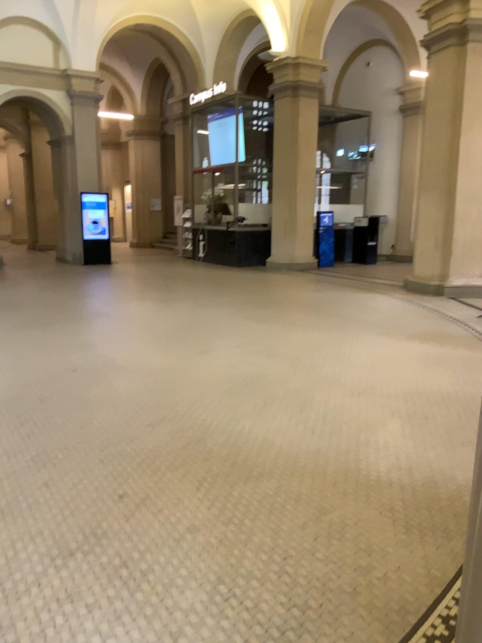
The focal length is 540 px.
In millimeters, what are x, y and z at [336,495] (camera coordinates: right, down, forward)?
(466, 865, 2646)

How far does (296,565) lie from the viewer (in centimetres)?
212

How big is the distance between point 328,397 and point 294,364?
32.7 inches

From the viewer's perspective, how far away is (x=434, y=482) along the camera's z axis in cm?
278

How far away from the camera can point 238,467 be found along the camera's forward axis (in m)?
2.93

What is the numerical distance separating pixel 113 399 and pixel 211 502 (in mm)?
1604

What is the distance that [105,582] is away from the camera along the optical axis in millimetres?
2008

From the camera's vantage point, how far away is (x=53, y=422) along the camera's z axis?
3506 millimetres

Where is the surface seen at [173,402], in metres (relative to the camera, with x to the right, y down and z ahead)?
(-0.50, 0.60, 3.90)

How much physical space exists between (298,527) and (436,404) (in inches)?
77.3

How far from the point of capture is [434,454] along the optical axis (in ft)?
10.2

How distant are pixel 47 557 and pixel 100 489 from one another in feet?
1.74

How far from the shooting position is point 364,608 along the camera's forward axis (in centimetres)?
189

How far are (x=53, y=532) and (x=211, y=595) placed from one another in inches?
31.5

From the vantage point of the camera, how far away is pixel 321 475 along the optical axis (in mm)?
2848

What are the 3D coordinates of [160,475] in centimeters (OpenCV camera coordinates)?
(-43, 82, 283)

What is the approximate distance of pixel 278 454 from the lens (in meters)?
3.08
